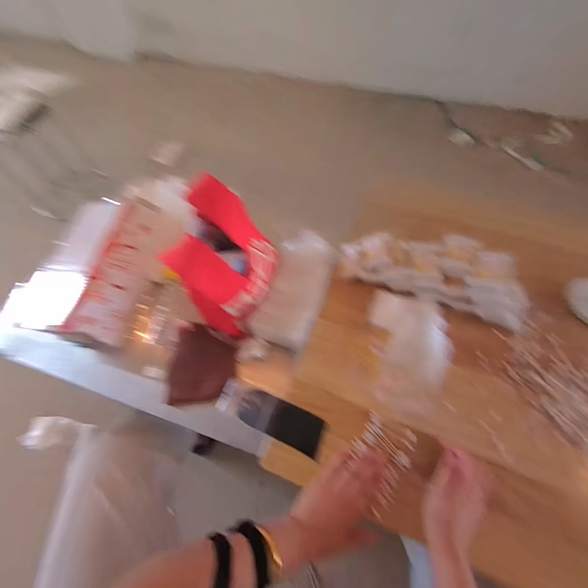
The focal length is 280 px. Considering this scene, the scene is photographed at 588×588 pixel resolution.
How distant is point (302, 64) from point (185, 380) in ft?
5.002

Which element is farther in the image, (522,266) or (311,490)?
(522,266)

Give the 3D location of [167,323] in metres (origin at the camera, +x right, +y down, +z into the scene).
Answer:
(-0.259, 0.060, 0.581)

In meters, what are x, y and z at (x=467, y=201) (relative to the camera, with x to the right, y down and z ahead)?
(0.660, -0.350, 1.070)

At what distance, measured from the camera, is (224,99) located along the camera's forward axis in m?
1.298

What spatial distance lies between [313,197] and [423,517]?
1.399m

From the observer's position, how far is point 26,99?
3.453 feet

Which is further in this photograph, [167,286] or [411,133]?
[411,133]

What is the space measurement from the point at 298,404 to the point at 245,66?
5.041 ft

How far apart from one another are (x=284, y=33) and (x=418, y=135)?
76.3cm

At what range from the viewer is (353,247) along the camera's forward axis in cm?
61.8

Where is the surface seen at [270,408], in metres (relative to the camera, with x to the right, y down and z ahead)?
(-0.041, 0.203, 0.499)

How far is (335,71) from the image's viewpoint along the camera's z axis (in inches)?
54.91

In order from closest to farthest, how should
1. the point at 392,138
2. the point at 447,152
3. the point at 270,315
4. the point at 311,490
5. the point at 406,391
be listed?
1. the point at 311,490
2. the point at 406,391
3. the point at 270,315
4. the point at 447,152
5. the point at 392,138

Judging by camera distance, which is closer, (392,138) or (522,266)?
(522,266)

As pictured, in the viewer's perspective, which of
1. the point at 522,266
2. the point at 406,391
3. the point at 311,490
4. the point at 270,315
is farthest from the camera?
the point at 522,266

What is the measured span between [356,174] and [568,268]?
3.381 feet

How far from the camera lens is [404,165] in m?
1.368

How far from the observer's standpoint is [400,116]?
4.610ft

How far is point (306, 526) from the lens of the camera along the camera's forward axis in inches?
15.96

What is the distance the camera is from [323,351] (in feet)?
1.772

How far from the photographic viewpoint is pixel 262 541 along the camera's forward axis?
34.5 cm

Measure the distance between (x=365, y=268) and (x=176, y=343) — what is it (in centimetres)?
42.1
